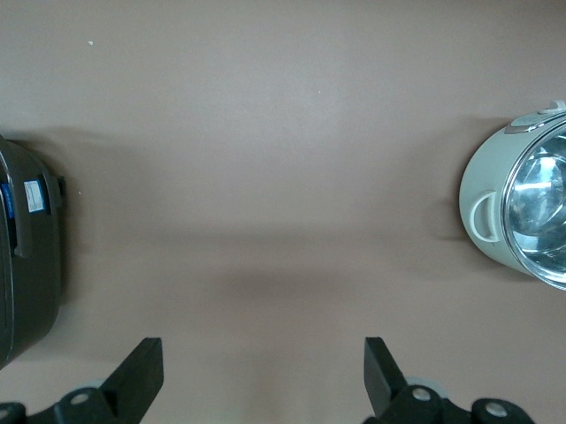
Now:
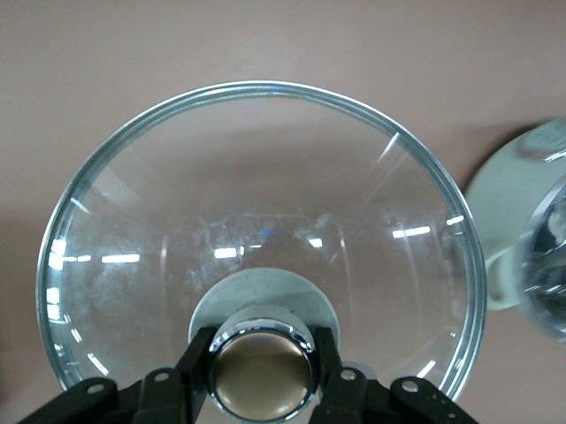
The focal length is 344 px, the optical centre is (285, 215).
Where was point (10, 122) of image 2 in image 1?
[138, 74]
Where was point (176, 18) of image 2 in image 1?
[268, 16]
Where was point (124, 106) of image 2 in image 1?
[220, 72]
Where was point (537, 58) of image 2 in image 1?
[525, 71]
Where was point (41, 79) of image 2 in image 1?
[167, 47]
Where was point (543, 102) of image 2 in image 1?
[529, 104]
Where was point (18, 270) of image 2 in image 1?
[114, 188]
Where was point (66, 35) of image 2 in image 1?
[191, 19]
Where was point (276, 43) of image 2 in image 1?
[335, 40]
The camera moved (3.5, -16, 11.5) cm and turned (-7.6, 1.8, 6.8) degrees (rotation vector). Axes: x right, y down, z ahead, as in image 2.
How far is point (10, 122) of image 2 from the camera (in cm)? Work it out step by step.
In image 1: (138, 74)
Lens distortion: small
Without the rotation = (138, 74) rotated by (7.6, -1.8, -6.8) degrees = (95, 36)
Shift in y = 36 − 122 = -86 px
Pixels from centre = 36 − 215 = -179 px
Depth = (focal length × move down − pixels from centre × move ahead) ÷ shift = (344 × (-16) − (-179) × 11.5) ÷ (-86) = (-5504 − (-2058.5)) ÷ (-86) = -3445.5 ÷ (-86) = 40.1 cm
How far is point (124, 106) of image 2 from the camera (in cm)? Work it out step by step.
In image 1: (220, 72)
Lens distortion: small
Without the rotation = (220, 72) rotated by (7.6, -1.8, -6.8) degrees = (183, 24)
Shift in y = 24 − 106 = -82 px
Pixels from centre = 24 − 215 = -191 px
Depth = (focal length × move down − pixels from centre × move ahead) ÷ shift = (344 × (-16) − (-191) × 11.5) ÷ (-82) = (-5504 − (-2196.5)) ÷ (-82) = -3307.5 ÷ (-82) = 40.3 cm
